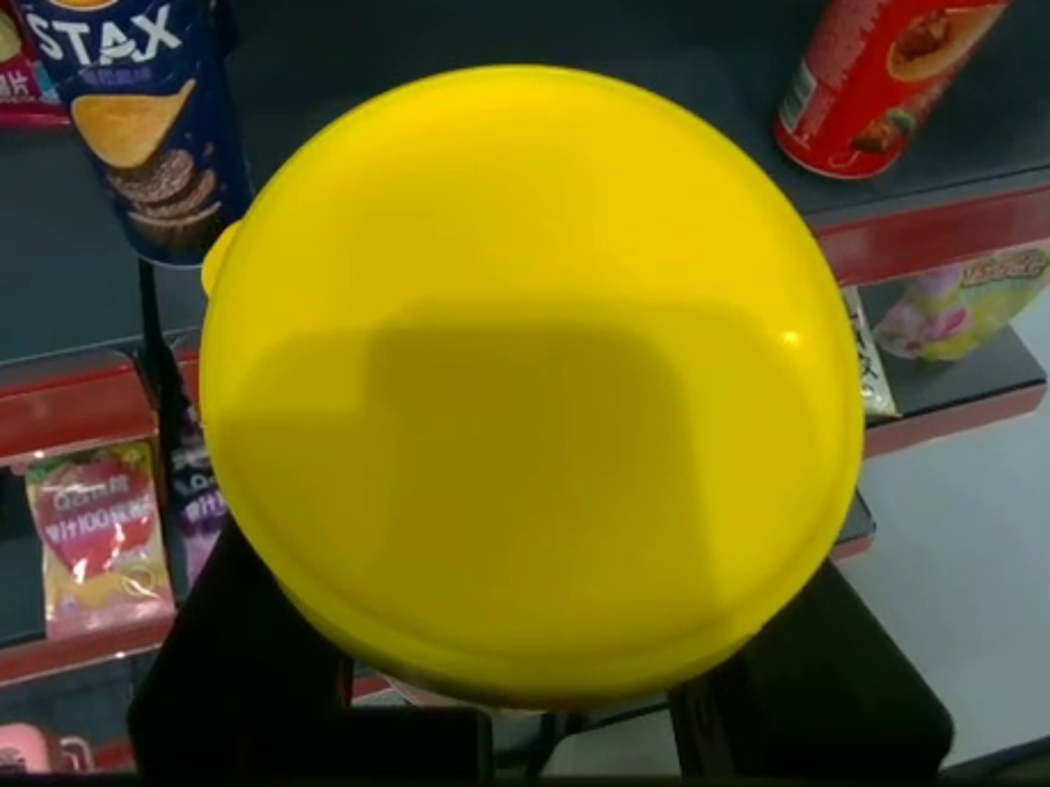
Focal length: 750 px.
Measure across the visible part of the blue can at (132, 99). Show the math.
Actual span ≈ 6.1 cm
Edges: (75, 126), (221, 60)
Span in the image = √((221 - 75)² + (126 - 60)²) = 160 px
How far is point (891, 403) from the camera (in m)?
0.822
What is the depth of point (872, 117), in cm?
35.9
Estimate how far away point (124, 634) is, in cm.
66.9
